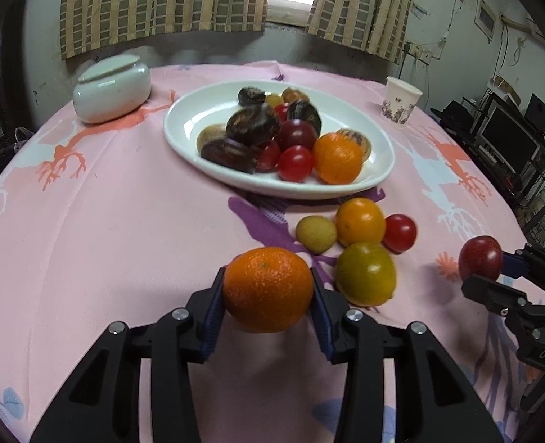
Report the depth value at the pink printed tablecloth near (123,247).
around 5.1 inches
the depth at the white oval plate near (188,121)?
around 8.7 inches
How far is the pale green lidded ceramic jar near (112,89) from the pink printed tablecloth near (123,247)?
around 9.5 inches
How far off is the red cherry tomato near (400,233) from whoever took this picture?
around 6.0 inches
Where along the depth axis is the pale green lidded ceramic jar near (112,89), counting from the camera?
around 8.0 inches
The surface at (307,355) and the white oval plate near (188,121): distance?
around 9.8 inches
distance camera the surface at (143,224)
around 5.7 inches
